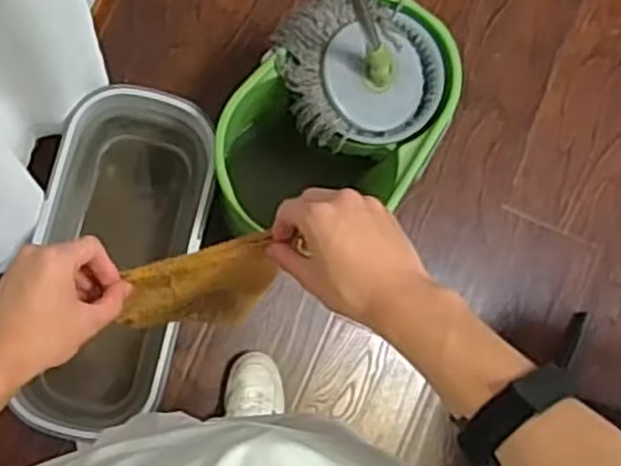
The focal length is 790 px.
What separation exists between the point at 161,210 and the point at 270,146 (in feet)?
0.733

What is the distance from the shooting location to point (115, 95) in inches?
48.26

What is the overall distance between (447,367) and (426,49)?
2.737 feet

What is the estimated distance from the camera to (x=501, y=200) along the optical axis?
1485 millimetres

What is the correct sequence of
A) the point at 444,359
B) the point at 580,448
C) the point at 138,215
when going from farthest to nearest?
the point at 138,215, the point at 444,359, the point at 580,448

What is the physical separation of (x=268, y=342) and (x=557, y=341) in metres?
0.516

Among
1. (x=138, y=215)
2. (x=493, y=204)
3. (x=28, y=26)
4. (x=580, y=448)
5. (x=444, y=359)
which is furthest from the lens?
(x=493, y=204)

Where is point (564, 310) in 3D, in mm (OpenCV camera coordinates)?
(446, 142, 1473)

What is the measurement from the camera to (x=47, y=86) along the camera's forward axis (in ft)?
3.393

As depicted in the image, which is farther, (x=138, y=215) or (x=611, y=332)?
(x=611, y=332)

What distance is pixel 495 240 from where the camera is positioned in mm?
1463

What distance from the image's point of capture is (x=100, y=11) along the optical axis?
136.9 centimetres

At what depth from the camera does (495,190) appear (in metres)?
1.489

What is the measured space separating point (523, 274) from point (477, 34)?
1.479 ft

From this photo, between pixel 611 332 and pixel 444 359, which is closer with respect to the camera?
pixel 444 359

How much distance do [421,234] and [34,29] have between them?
31.10 inches

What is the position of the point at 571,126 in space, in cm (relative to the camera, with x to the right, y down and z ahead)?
(47.2, -19.2, 154.3)

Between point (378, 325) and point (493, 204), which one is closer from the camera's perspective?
point (378, 325)

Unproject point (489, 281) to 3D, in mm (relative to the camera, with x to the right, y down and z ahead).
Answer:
(311, 89, 1450)

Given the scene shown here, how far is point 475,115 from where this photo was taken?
1527 millimetres

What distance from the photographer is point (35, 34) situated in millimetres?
895

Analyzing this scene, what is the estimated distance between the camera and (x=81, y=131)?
48.02 inches

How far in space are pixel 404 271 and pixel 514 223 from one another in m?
1.006
